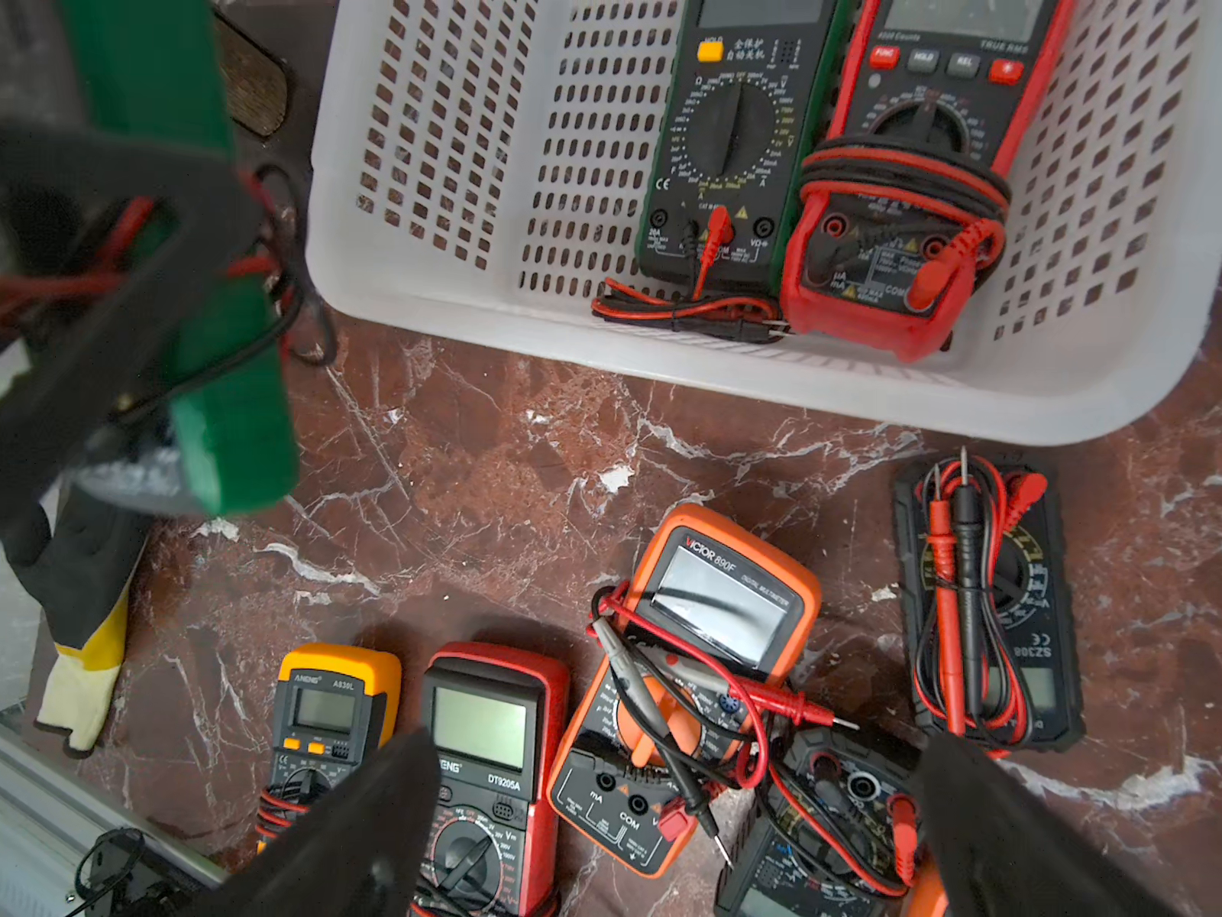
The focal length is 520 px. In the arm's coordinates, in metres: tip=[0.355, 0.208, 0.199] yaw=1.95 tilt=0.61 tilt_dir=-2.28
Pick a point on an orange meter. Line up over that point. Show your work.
Orange meter: pixel (721, 603)
Spot straight below the gripper: (775, 605)
Offset right in the image ≈ -0.024 m
Offset up in the image ≈ -0.001 m
Image right, in the arm's axes = (cos(yaw), sin(yaw)) = (cos(1.95), sin(1.95)) = (-0.370, 0.929)
Image up, in the arm's axes = (-sin(yaw), cos(yaw)) = (-0.929, -0.370)
Move = offset right * image right + offset up * image up = -0.024 * (-0.370, 0.929) + (-0.001) * (-0.929, -0.370) = (0.010, -0.022) m
New position = tip + move = (0.355, 0.208) + (0.010, -0.022) = (0.365, 0.186) m
Distance to move = sqrt(0.010^2 + (-0.022)^2) = 0.024 m
Lined up to begin with (within 0.02 m)? 0.024 >= 0.02, so no
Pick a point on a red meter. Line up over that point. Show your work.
Red meter: pixel (910, 199)
Spot straight below the gripper: (775, 605)
Offset right in the image ≈ 0.056 m
Offset up in the image ≈ 0.150 m
Image right, in the arm's axes = (cos(yaw), sin(yaw)) = (cos(1.95), sin(1.95)) = (-0.370, 0.929)
Image up, in the arm's axes = (-sin(yaw), cos(yaw)) = (-0.929, -0.370)
Move = offset right * image right + offset up * image up = 0.056 * (-0.370, 0.929) + 0.150 * (-0.929, -0.370) = (-0.160, -0.003) m
New position = tip + move = (0.355, 0.208) + (-0.160, -0.003) = (0.195, 0.205) m
Distance to move = sqrt((-0.160)^2 + (-0.003)^2) = 0.160 m
Lined up to begin with (within 0.02 m)? 0.160 >= 0.02, so no
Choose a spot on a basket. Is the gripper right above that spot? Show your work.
Basket: pixel (990, 406)
Spot straight below the gripper: (775, 605)
Offset right in the image ≈ 0.073 m
Offset up in the image ≈ 0.071 m
Image right, in the arm's axes = (cos(yaw), sin(yaw)) = (cos(1.95), sin(1.95)) = (-0.370, 0.929)
Image up, in the arm's axes = (-sin(yaw), cos(yaw)) = (-0.929, -0.370)
Move = offset right * image right + offset up * image up = 0.073 * (-0.370, 0.929) + 0.071 * (-0.929, -0.370) = (-0.093, 0.042) m
New position = tip + move = (0.355, 0.208) + (-0.093, 0.042) = (0.262, 0.250) m
Distance to move = sqrt((-0.093)^2 + 0.042^2) = 0.102 m
Lined up (within 0.02 m)? 0.102 >= 0.02, so no
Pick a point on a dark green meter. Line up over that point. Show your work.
Dark green meter: pixel (721, 144)
Spot straight below the gripper: (775, 605)
Offset right in the image ≈ -0.026 m
Offset up in the image ≈ 0.207 m
Image right, in the arm's axes = (cos(yaw), sin(yaw)) = (cos(1.95), sin(1.95)) = (-0.370, 0.929)
Image up, in the arm's axes = (-sin(yaw), cos(yaw)) = (-0.929, -0.370)
Move = offset right * image right + offset up * image up = -0.026 * (-0.370, 0.929) + 0.207 * (-0.929, -0.370) = (-0.183, -0.101) m
New position = tip + move = (0.355, 0.208) + (-0.183, -0.101) = (0.172, 0.107) m
Distance to move = sqrt((-0.183)^2 + (-0.101)^2) = 0.209 m
Lined up to begin with (within 0.02 m)? 0.209 >= 0.02, so no
